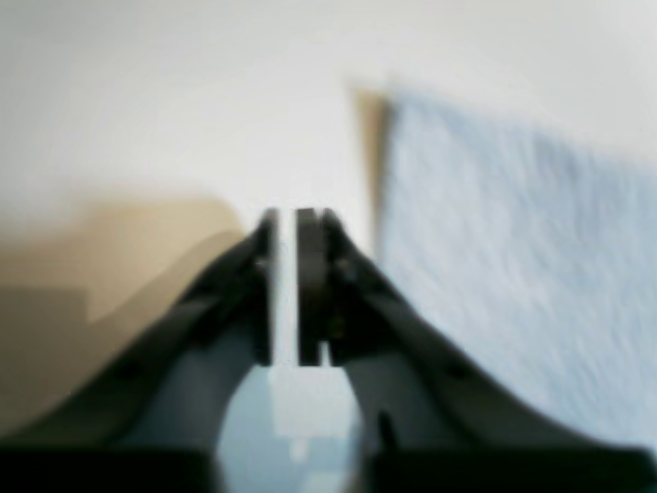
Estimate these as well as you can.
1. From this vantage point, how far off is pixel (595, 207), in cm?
Roughly 17.6 centimeters.
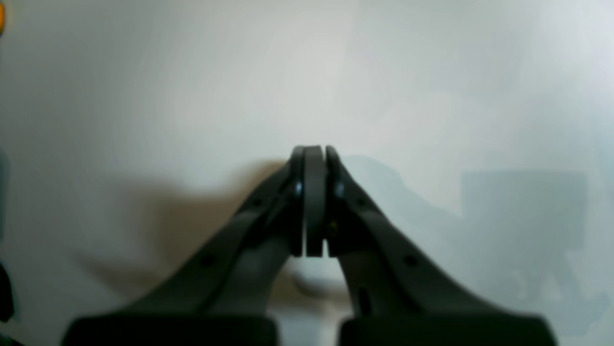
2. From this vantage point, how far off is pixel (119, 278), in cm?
Roughly 24.7 centimeters.
